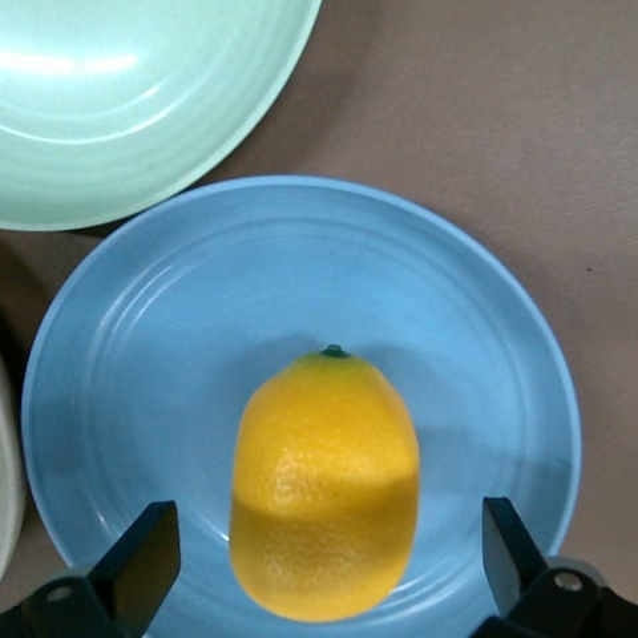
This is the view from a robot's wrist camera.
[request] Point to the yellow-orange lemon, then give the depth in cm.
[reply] (324,485), 14cm
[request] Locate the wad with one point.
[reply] no wad in this image
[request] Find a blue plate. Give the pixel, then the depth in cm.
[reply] (468,332), 18cm
